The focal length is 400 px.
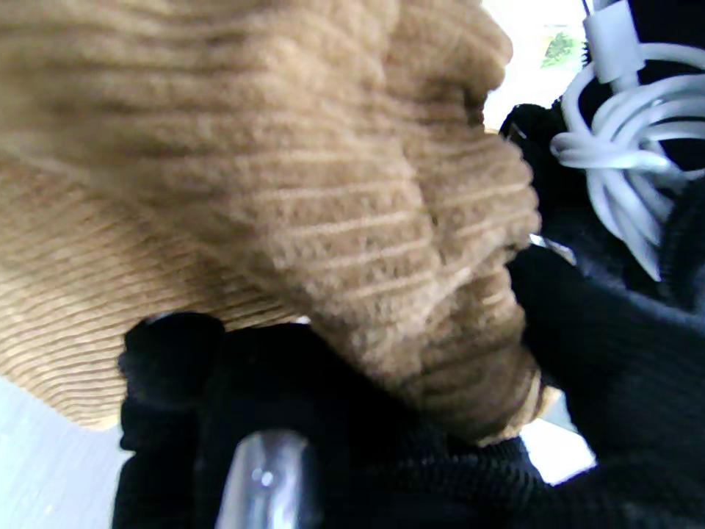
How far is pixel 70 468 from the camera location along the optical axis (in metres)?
0.309

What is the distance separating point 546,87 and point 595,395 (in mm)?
698

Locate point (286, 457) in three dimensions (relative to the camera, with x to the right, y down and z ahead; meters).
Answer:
(-0.009, 0.026, 0.054)

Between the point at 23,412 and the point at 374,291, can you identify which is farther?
the point at 23,412

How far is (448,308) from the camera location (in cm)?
7.2

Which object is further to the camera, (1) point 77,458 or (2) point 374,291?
(1) point 77,458

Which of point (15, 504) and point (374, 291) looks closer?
point (374, 291)

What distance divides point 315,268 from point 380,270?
0.035ft

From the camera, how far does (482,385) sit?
73 mm

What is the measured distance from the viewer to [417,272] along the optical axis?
67 mm

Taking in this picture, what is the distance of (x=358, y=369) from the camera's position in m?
0.069

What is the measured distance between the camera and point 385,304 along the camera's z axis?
65 mm

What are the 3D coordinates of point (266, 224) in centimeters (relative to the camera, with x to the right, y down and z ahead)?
(-1.3, -0.6, 6.0)

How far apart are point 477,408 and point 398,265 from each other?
1.23 inches

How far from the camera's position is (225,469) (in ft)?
0.180

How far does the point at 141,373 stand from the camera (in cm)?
7.5

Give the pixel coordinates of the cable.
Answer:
(635,140)

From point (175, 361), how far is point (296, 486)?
3.6 centimetres
